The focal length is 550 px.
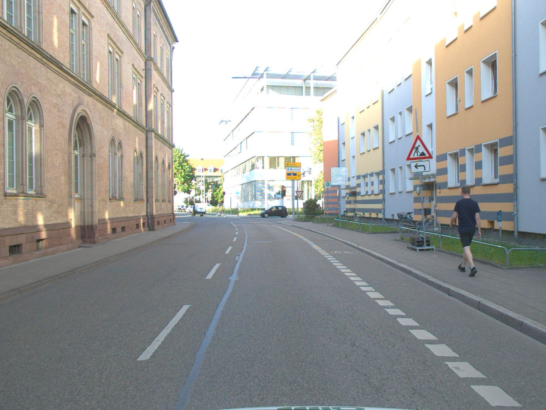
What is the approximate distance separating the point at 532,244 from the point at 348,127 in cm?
2885

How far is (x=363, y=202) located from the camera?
125ft

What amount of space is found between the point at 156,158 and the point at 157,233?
23.5ft

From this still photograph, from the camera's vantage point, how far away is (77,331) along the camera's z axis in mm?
6959

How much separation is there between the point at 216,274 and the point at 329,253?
19.4ft

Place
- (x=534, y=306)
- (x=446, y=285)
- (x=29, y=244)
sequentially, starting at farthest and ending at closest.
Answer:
(x=29, y=244) → (x=446, y=285) → (x=534, y=306)

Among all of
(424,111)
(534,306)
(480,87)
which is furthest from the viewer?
(424,111)

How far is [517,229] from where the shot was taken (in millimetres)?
16327

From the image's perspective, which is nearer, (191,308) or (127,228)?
(191,308)

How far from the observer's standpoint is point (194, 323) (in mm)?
7105

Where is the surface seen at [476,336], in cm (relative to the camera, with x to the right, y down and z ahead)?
(241, 147, 643)

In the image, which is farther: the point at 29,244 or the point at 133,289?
the point at 29,244

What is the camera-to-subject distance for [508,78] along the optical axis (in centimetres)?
1714

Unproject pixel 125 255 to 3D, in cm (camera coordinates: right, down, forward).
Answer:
(-480, 157, 1813)

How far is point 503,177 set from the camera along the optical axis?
57.5 ft

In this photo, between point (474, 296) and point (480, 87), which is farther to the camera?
point (480, 87)

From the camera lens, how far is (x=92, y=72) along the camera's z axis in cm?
2244

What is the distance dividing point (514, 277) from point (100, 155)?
1801 centimetres

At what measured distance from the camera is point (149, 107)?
34256mm

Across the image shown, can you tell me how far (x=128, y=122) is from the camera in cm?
2904

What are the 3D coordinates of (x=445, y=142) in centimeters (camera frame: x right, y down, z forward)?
(717, -247, 2263)

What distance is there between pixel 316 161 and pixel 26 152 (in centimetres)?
6462

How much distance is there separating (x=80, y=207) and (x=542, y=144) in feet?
54.9
